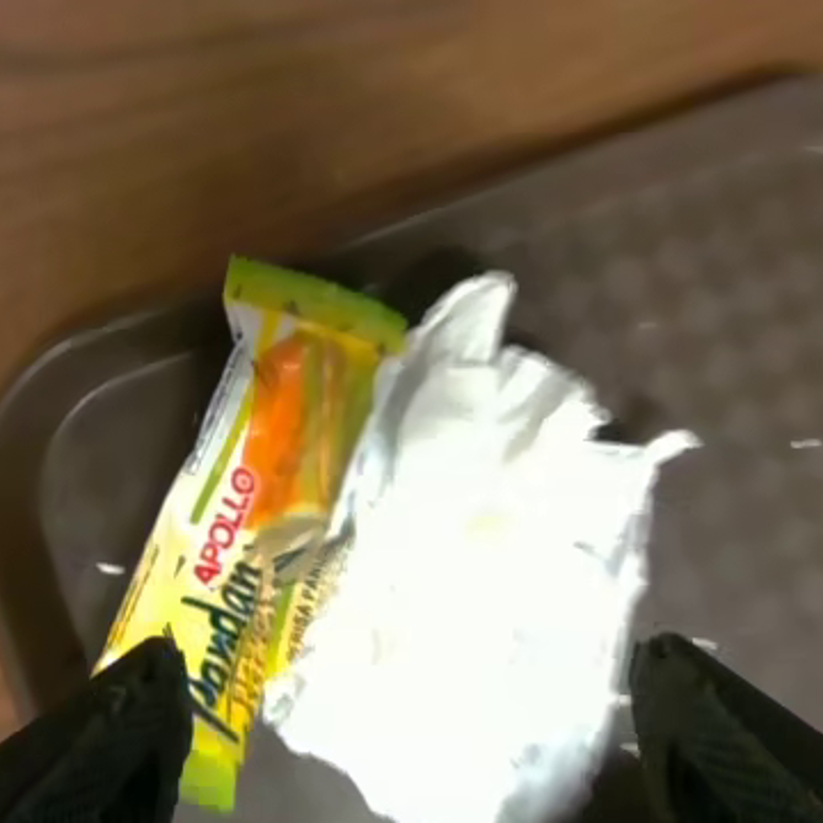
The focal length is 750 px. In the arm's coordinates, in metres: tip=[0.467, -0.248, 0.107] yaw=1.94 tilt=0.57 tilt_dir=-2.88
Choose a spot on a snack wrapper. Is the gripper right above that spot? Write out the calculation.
Snack wrapper: at (252, 515)
Where the gripper would land: (376, 590)
Gap right in the picture ≈ -0.033 m
Gap up in the picture ≈ 0.018 m
Picture right, in the arm's axes = (cos(yaw), sin(yaw)) = (cos(1.94), sin(1.94)) = (-0.361, 0.933)
Picture up, in the arm's axes = (-sin(yaw), cos(yaw)) = (-0.933, -0.361)
Move = gap right × picture right + gap up × picture up = -0.033 × (-0.361, 0.933) + 0.018 × (-0.933, -0.361) = (-0.005, -0.037) m
Target = tip + move = (0.467, -0.248) + (-0.005, -0.037) = (0.462, -0.285) m
Distance to move = √((-0.005)² + (-0.037)²) = 0.037 m
Lined up (within 0.02 m)? 0.037 ≥ 0.02, so no
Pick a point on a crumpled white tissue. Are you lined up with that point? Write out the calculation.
Crumpled white tissue: at (469, 572)
Where the gripper would land: (376, 590)
Gap right in the picture ≈ 0.024 m
Gap up in the picture ≈ 0.004 m
Picture right, in the arm's axes = (cos(yaw), sin(yaw)) = (cos(1.94), sin(1.94)) = (-0.361, 0.933)
Picture up, in the arm's axes = (-sin(yaw), cos(yaw)) = (-0.933, -0.361)
Move = gap right × picture right + gap up × picture up = 0.024 × (-0.361, 0.933) + 0.004 × (-0.933, -0.361) = (-0.012, 0.021) m
Target = tip + move = (0.467, -0.248) + (-0.012, 0.021) = (0.455, -0.227) m
Distance to move = √((-0.012)² + 0.021²) = 0.024 m
Lined up (within 0.02 m)? 0.024 ≥ 0.02, so no
